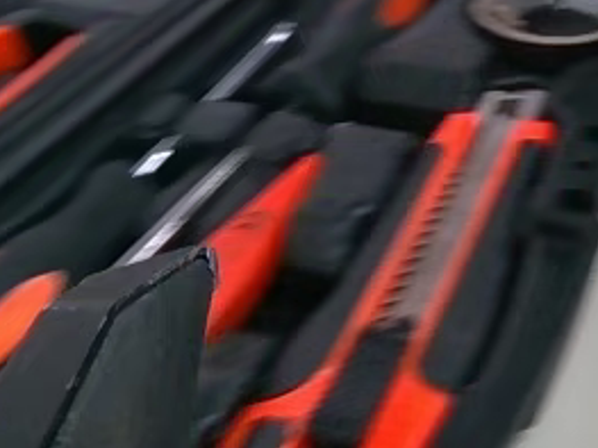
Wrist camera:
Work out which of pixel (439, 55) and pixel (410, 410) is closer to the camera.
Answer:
Pixel (410, 410).
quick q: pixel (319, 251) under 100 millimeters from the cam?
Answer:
No.
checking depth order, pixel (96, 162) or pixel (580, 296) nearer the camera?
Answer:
Pixel (580, 296).
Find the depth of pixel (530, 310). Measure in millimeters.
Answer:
Around 171 millimeters.
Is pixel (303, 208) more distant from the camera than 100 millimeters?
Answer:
Yes.
